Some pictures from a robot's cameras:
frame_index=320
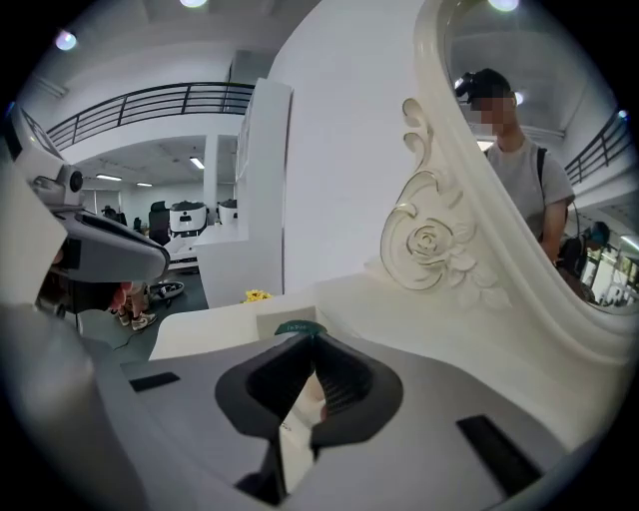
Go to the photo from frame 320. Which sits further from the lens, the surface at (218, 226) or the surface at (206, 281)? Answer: surface at (218, 226)
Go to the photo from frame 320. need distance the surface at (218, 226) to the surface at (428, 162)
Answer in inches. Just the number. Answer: 69.9
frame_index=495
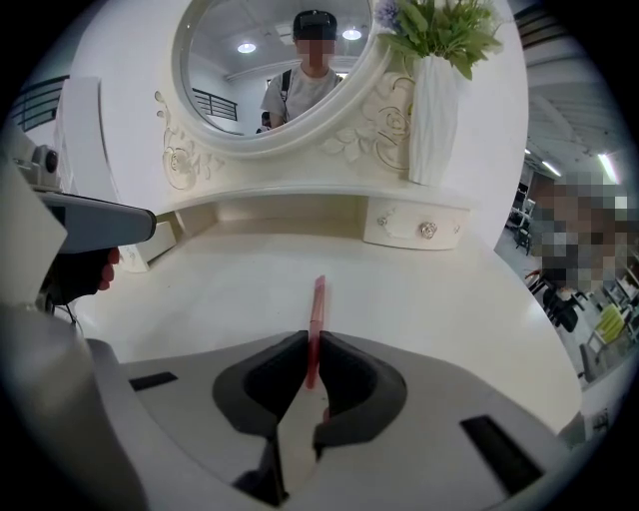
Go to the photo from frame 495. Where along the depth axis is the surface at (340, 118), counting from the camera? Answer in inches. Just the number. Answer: 8.1
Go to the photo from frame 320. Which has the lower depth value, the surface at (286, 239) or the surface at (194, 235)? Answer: surface at (286, 239)
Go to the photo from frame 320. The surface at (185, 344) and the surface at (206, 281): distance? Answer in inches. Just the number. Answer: 36.0
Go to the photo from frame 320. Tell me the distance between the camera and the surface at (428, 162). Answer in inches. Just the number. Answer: 6.4
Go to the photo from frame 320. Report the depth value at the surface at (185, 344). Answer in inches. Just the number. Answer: 7.3
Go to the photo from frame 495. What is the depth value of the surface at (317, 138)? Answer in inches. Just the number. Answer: 9.1
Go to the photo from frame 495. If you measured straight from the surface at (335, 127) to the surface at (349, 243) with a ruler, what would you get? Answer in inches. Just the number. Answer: 8.4
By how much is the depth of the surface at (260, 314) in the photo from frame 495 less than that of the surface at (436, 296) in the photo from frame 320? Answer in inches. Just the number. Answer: 1.6
